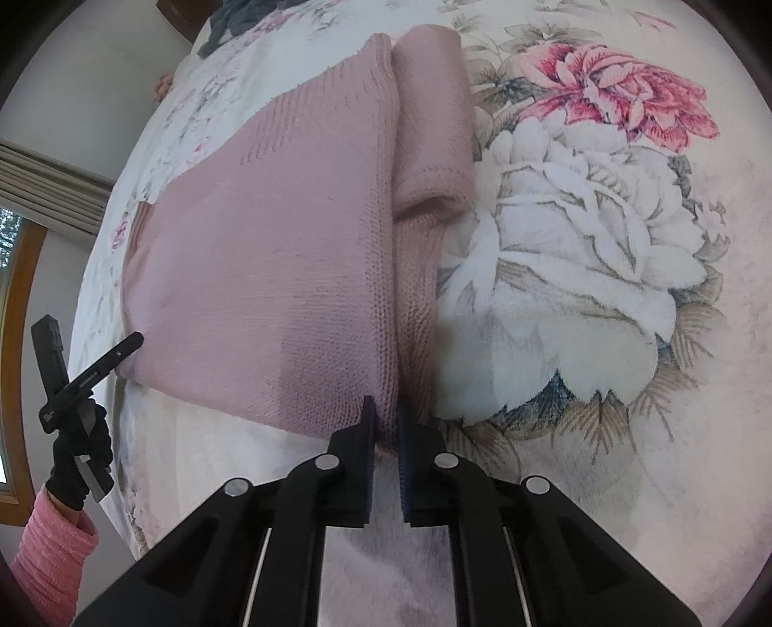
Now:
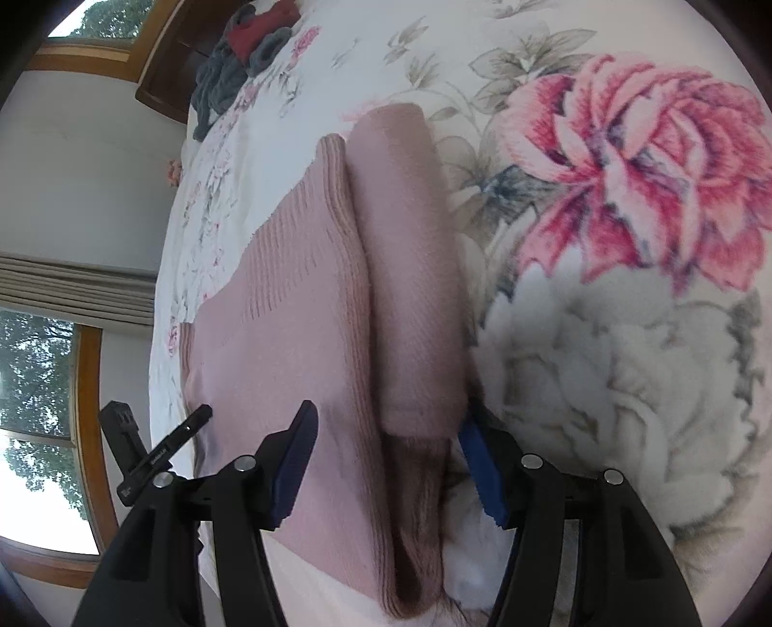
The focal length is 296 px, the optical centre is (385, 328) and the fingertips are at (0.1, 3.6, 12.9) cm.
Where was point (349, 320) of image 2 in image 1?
[383, 125]
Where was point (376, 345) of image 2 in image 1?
[398, 149]
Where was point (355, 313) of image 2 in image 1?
[389, 124]
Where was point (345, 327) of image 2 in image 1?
[378, 130]
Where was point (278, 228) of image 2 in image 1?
[302, 94]
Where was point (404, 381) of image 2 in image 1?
[427, 159]
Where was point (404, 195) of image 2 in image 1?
[445, 68]
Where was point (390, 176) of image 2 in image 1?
[434, 59]
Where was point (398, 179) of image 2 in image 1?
[440, 61]
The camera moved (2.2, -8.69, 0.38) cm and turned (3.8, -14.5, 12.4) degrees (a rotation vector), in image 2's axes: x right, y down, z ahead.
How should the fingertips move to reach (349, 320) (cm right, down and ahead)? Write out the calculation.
In image 1: (383, 125)
Lens distortion: too large to triangulate
Depth by eye ≈ 11.8 cm
Right of the camera = (x − centre x) × depth ÷ focal length = (349 − 385) × 11.8 ÷ 296 = -1.4 cm
Down from the camera = (y − centre y) × depth ÷ focal length = (320 − 328) × 11.8 ÷ 296 = -0.3 cm
From the fingertips = (right, down, depth) − fingertips = (-1.4, -0.3, 11.8) − (0.1, 3.6, 12.9) = (-1.5, -3.9, -1.1) cm
Would closing now pinch that exact spot? no
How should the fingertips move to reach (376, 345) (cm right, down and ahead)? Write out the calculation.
In image 1: (398, 149)
Lens distortion: too large to triangulate
Depth by eye ≈ 11.5 cm
Right of the camera = (x − centre x) × depth ÷ focal length = (376 − 385) × 11.5 ÷ 296 = -0.3 cm
Down from the camera = (y − centre y) × depth ÷ focal length = (345 − 328) × 11.5 ÷ 296 = 0.7 cm
From the fingertips = (right, down, depth) − fingertips = (-0.3, 0.7, 11.5) − (0.1, 3.6, 12.9) = (-0.4, -2.9, -1.4) cm
Would closing now pinch that exact spot? no
